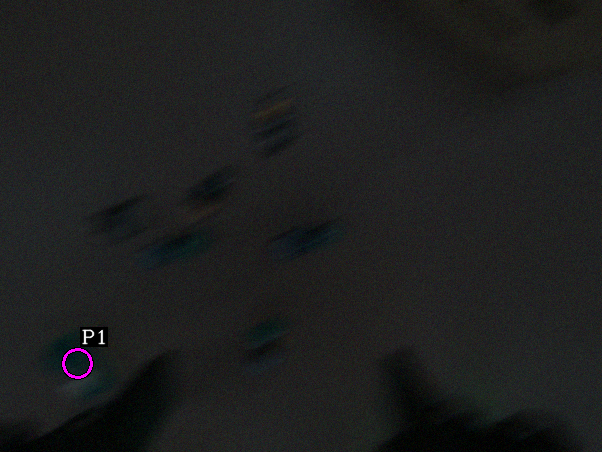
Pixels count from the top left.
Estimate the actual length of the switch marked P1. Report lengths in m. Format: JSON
{"estimate_m": 0.122}
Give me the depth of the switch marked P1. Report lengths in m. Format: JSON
{"estimate_m": 0.576}
